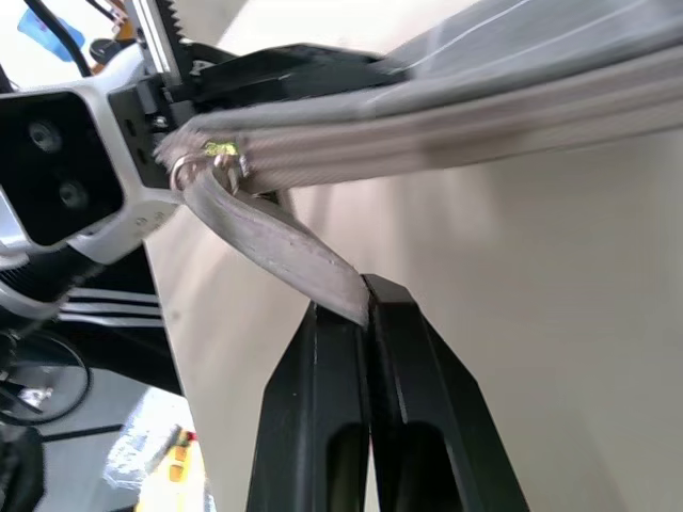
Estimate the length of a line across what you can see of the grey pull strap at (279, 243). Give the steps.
Actual size ≈ 4.2 cm
Edge pixels: (193, 182), (367, 306)
Size in pixels = sqrt((367 - 193)^2 + (306 - 182)^2) = 214 px
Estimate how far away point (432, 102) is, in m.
0.069
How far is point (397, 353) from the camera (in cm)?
6.6
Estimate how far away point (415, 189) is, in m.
0.190
